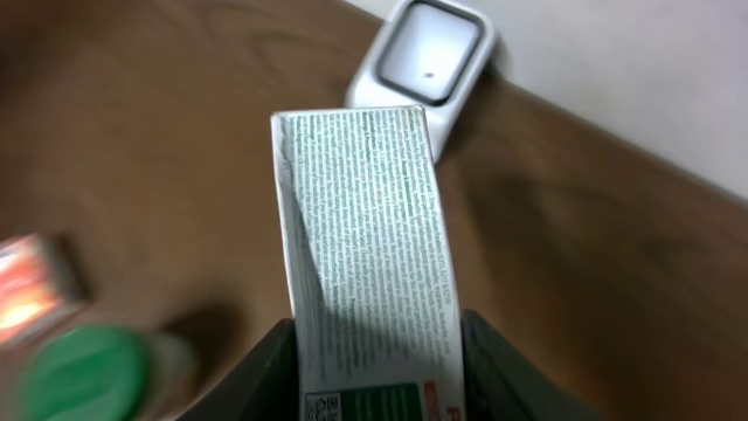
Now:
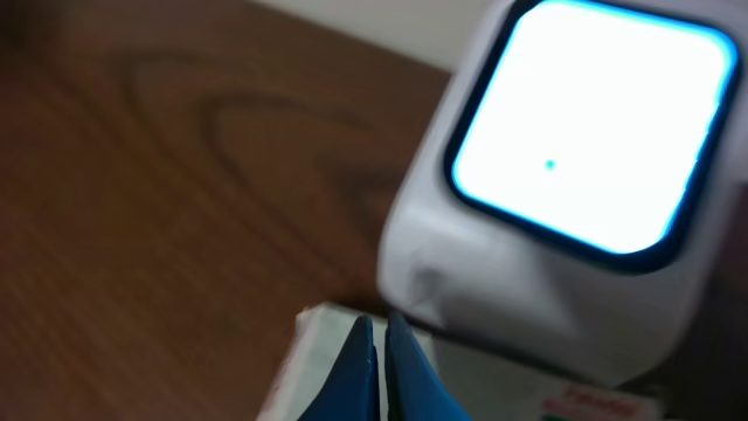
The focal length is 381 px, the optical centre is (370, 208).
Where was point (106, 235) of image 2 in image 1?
[237, 89]
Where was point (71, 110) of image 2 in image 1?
[202, 22]
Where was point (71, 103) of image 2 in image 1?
[201, 18]
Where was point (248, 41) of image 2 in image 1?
out of view
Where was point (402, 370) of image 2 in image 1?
on the gripper
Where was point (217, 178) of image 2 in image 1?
[292, 64]
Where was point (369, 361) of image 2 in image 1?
on the gripper
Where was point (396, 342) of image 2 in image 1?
on the gripper
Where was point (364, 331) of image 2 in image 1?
on the gripper
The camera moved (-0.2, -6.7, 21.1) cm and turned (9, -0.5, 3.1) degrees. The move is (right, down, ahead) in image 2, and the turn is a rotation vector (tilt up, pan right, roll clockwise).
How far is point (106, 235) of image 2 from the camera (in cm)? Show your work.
Match in image 1: (237, 89)
Lens distortion: small
Corrected for the turn = (237, 89) rotated by (-9, 0.5, -3.1) degrees = (241, 159)
Parallax in x = 241 - 106 = 135 px
Pixels from centre = 241 - 370 = -129 px
Depth = (focal length * move right - pixels from centre * move ahead) / parallax = (381 * (-0.2) - (-129) * 21.1) / 135 = (-76.2 - (-2721.9)) / 135 = 2645.7 / 135 = 19.6 cm
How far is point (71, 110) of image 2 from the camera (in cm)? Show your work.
Match in image 1: (202, 22)
Lens distortion: small
Corrected for the turn = (202, 22) rotated by (-9, 0.5, -3.1) degrees = (208, 100)
Parallax in x = 208 - 71 = 137 px
Pixels from centre = 208 - 370 = -162 px
Depth = (focal length * move right - pixels from centre * move ahead) / parallax = (381 * (-0.2) - (-162) * 21.1) / 137 = (-76.2 - (-3418.2)) / 137 = 3342 / 137 = 24.4 cm
